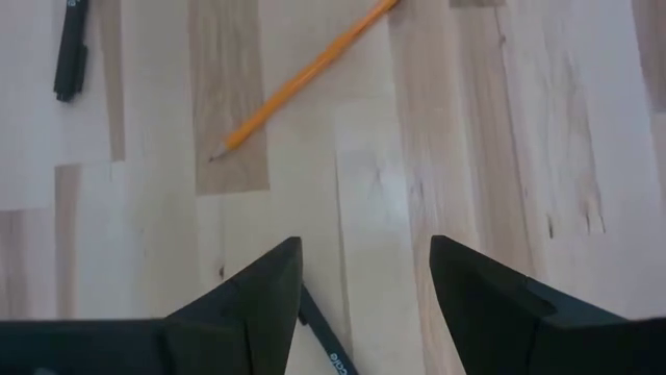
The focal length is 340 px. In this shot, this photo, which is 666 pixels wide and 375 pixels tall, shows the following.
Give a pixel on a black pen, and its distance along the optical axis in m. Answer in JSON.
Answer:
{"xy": [328, 349], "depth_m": 0.199}

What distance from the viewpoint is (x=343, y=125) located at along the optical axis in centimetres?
22.0

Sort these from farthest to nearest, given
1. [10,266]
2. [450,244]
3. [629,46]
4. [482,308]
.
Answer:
[629,46] > [10,266] > [450,244] > [482,308]

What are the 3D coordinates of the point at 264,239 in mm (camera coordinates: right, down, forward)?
(-44, 31, 211)

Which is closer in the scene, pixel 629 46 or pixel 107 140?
pixel 107 140

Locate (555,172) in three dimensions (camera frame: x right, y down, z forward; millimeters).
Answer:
(147, -11, 224)

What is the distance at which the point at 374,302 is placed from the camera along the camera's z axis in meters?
0.210

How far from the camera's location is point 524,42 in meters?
0.231

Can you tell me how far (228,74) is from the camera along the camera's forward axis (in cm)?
21.9

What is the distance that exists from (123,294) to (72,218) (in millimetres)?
57

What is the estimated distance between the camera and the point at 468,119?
0.224 meters

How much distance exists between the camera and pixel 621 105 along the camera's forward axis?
0.230 metres

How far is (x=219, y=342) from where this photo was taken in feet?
0.161

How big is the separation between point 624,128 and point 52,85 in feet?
1.249

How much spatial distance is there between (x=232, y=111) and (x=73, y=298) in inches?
5.86

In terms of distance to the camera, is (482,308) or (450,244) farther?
(450,244)

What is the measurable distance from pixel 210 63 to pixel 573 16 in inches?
9.96

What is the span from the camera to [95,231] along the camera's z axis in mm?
206
